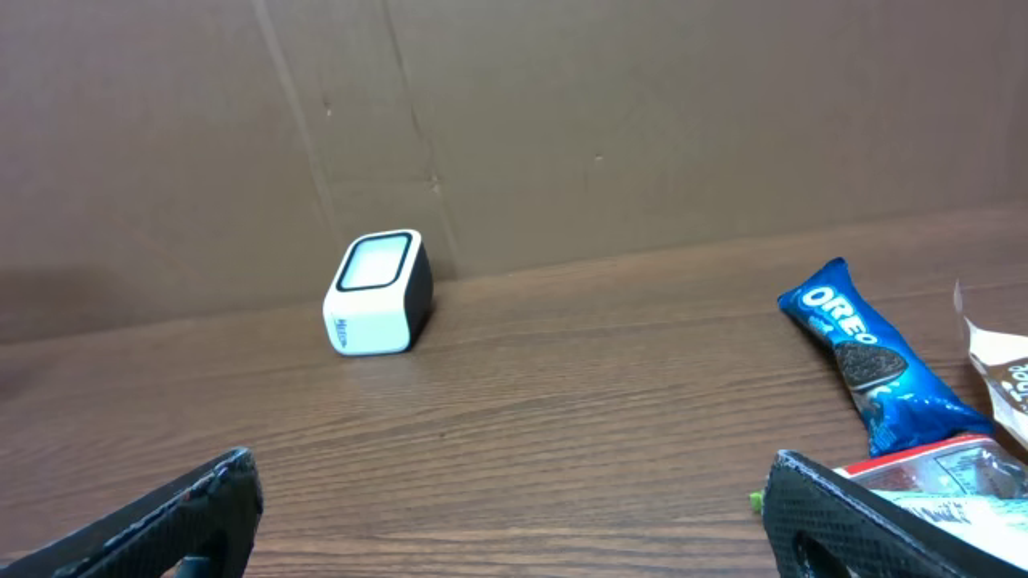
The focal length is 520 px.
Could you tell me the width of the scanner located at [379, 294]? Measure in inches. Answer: 4.4 in
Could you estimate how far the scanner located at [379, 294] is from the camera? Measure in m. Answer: 0.521 m
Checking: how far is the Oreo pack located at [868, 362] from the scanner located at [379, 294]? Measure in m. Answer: 0.407 m
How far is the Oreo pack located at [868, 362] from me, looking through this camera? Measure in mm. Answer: 322 mm
